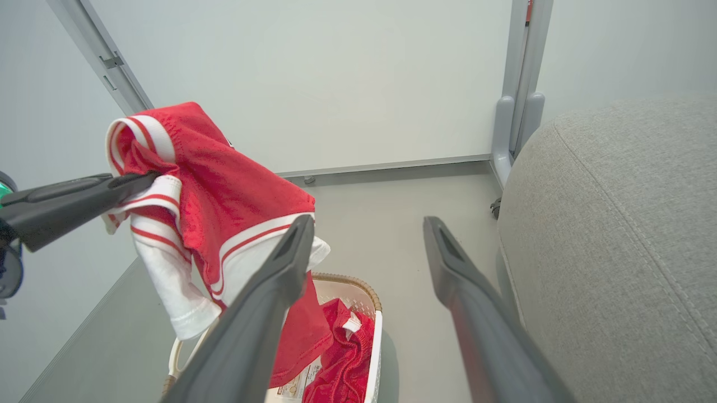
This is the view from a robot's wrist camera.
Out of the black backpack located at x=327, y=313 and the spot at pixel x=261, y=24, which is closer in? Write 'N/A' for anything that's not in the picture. N/A
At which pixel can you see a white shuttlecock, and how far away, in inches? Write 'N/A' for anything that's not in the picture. N/A
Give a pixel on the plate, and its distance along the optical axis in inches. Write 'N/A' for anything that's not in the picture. N/A
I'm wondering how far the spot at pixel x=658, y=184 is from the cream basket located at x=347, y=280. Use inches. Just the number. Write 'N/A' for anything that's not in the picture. 14.9
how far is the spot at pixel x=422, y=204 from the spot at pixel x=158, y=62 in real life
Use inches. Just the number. 31.3
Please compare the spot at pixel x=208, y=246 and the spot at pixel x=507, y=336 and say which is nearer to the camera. spot at pixel x=507, y=336
